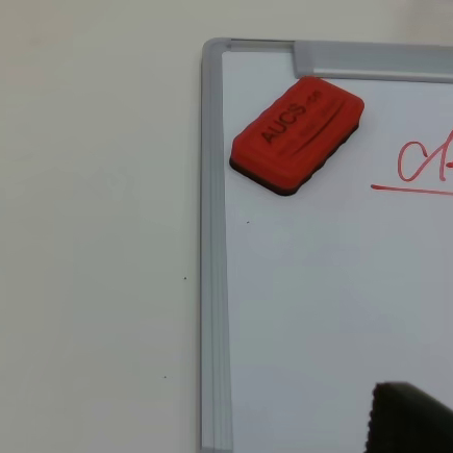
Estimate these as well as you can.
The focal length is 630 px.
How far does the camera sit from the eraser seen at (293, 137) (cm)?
Its depth is about 46.4 cm.
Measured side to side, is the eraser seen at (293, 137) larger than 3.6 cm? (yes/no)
Yes
